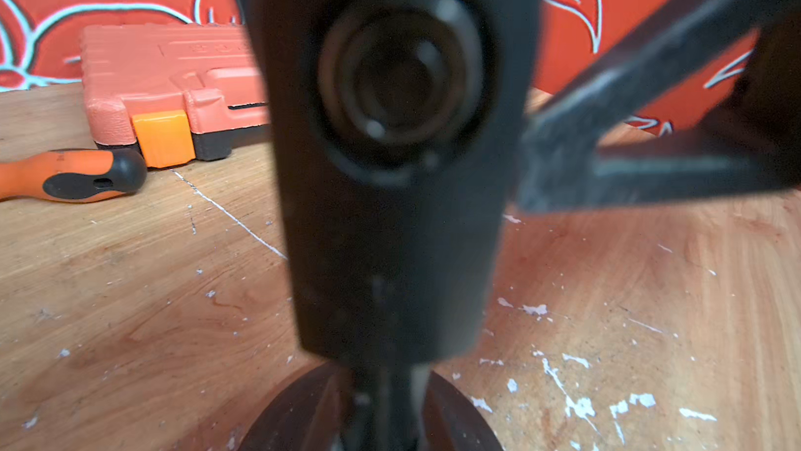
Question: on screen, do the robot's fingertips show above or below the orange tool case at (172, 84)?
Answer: Below

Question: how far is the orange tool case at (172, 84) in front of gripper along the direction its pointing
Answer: 8.1 inches

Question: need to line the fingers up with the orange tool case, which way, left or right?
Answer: Left

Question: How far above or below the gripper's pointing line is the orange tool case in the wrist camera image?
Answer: 1.9 inches up

